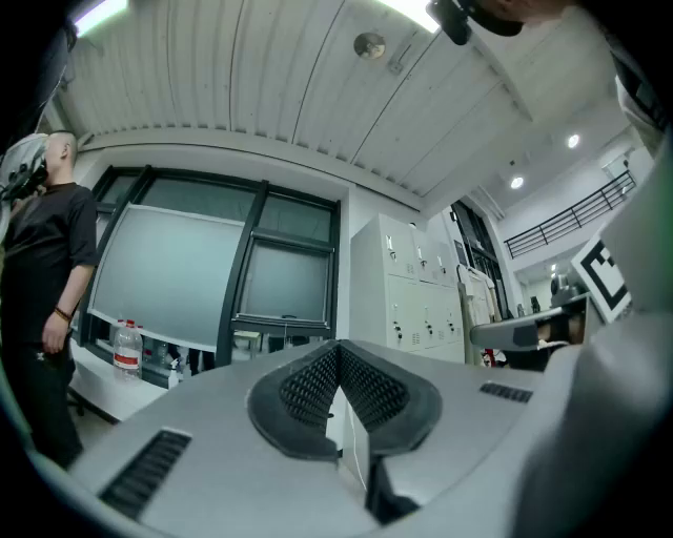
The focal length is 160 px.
Camera-to-surface at x=342, y=180 range?
A) 365 centimetres
B) 169 centimetres
C) 536 centimetres
D) 248 centimetres

B

Camera-to-surface at x=236, y=163 range?
A) 25 centimetres
B) 133 centimetres
C) 44 centimetres
D) 77 centimetres

B

Camera-to-surface at x=429, y=251 range?
A) 115 centimetres
B) 224 centimetres

A

Camera-to-surface at x=221, y=335 range?
A) 99 centimetres
B) 365 centimetres
C) 700 centimetres
D) 190 centimetres

A

Camera-to-surface at x=332, y=145 range?
A) 280 centimetres
B) 43 centimetres
C) 150 centimetres
D) 81 centimetres

C

Camera-to-surface at x=443, y=328 range?
A) 95 centimetres
B) 48 centimetres

A

How far apart are the surface at x=429, y=251 and the surface at x=221, y=335 in real space, point to point?
A) 117 centimetres
B) 174 centimetres

B

Measure the surface at x=231, y=200 to the surface at x=443, y=328, straight line.
A) 147 centimetres
B) 231 centimetres

B

